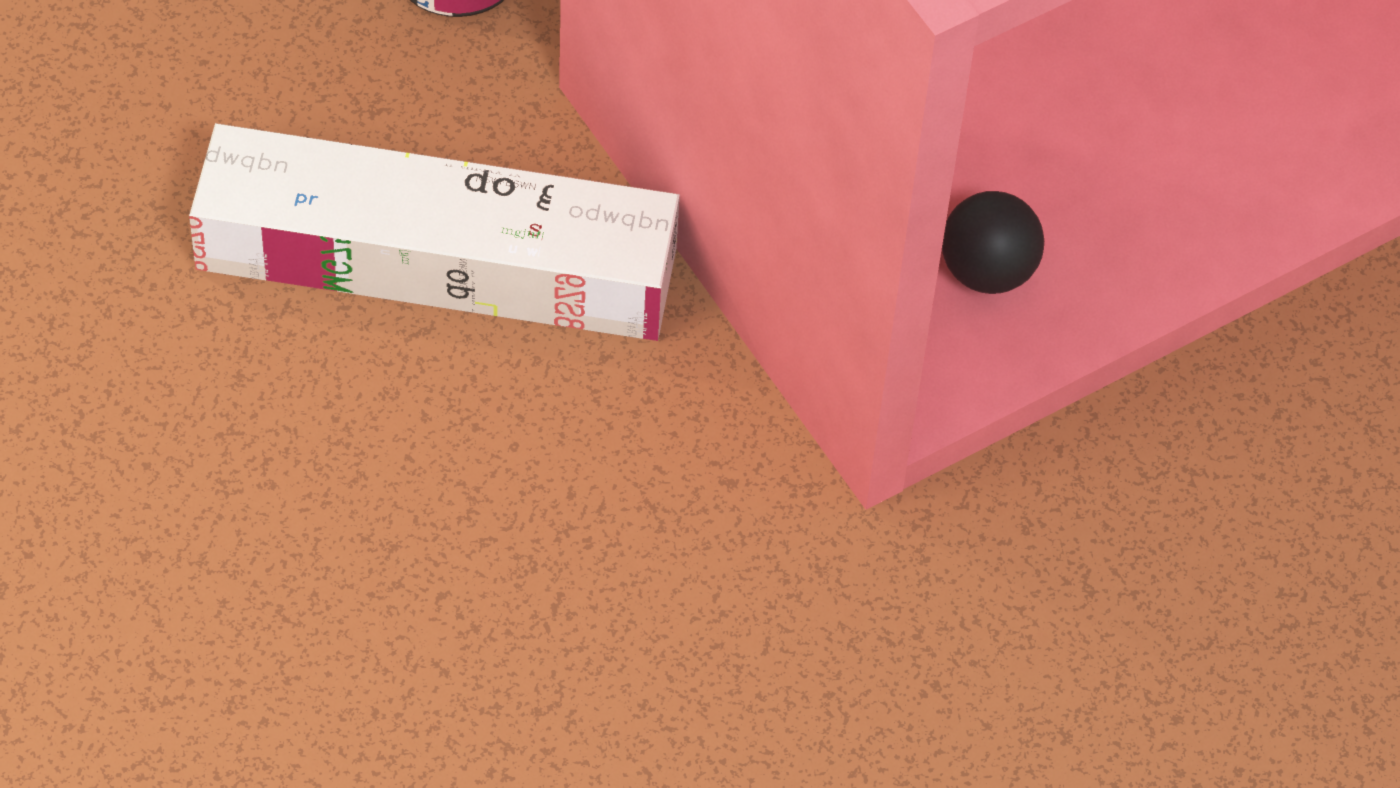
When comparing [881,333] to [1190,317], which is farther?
[1190,317]

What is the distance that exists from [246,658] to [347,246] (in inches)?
6.66

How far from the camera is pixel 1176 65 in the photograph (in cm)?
161.4

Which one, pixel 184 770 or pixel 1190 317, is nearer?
pixel 184 770

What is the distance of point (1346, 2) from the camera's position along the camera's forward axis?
1635 millimetres

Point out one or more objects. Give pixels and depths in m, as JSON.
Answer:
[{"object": "ball", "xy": [993, 242], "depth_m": 1.519}]

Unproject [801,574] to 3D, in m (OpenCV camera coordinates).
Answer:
(0.038, 0.068, 1.498)

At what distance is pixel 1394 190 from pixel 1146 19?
12.6cm

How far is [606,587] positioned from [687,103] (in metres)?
0.18

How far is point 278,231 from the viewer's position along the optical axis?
5.016 feet

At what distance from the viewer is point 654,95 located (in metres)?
1.52

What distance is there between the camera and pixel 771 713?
1.47 m

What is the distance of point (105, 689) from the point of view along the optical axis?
1460 millimetres

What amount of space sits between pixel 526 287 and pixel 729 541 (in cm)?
12.8

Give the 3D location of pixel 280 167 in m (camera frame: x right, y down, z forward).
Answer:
(-0.163, -0.088, 1.542)

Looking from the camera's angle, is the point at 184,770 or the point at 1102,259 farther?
the point at 1102,259

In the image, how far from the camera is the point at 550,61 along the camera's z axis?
1623 millimetres

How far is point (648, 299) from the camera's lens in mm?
1528
